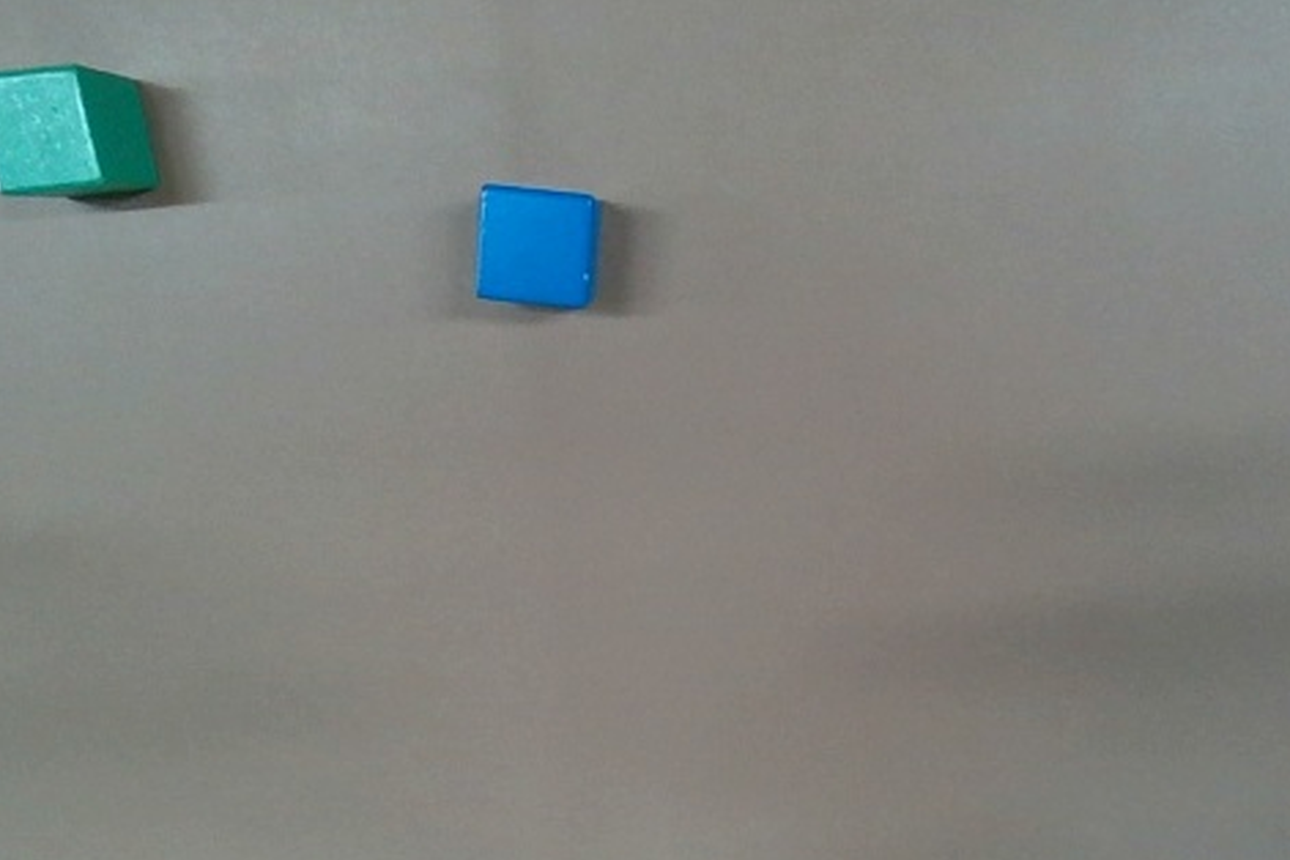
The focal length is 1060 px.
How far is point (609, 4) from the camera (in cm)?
47.8
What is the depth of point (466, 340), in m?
0.520
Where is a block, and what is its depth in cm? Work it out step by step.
Location: (67, 130)
Endpoints: (59, 68), (69, 196)
Size in the image = √((69 − 59)² + (196 − 68)²) = 128 px
Actual size ≈ 5.2 cm
Distance from the camera = focal length × actual size / size in the image = 1060 × 5.2 / 128 = 43.1 cm
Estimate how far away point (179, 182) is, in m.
0.501
